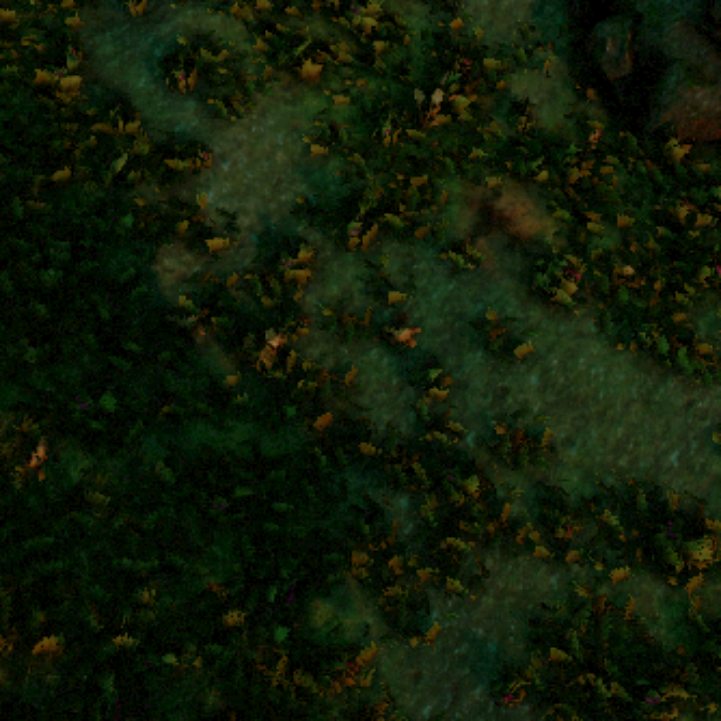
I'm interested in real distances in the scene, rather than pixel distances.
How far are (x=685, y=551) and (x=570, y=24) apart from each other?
7.81 m

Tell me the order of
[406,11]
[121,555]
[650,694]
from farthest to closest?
[406,11] → [650,694] → [121,555]

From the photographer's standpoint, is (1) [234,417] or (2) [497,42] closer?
(1) [234,417]

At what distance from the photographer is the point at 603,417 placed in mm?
9505

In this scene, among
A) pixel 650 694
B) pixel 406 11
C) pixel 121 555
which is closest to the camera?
pixel 121 555

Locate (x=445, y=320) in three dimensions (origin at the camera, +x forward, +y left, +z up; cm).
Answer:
(935, -108, 58)

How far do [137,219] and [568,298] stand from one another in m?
5.64

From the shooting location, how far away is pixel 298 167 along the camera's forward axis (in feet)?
30.7

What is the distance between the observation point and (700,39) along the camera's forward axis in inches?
390

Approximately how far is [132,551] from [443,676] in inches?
156

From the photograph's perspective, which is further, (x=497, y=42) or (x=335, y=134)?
(x=497, y=42)

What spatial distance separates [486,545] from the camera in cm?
897

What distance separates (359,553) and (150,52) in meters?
7.11

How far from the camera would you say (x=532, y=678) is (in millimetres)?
8946

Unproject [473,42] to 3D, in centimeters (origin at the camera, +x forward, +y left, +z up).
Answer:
(1047, -173, 498)

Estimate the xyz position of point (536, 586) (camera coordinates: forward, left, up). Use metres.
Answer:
(9.15, -2.06, -2.66)

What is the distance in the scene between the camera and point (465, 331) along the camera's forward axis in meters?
9.35

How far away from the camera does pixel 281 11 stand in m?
9.59

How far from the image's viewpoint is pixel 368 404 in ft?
29.8

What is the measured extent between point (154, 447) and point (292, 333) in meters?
2.27

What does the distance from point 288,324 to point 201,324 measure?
3.63 feet

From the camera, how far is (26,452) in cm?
700

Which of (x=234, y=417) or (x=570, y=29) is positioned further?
(x=570, y=29)
